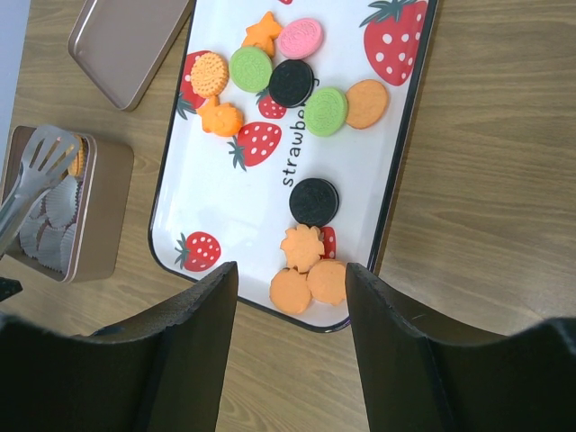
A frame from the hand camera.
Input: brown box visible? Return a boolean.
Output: true
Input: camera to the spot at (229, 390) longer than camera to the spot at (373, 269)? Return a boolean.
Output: true
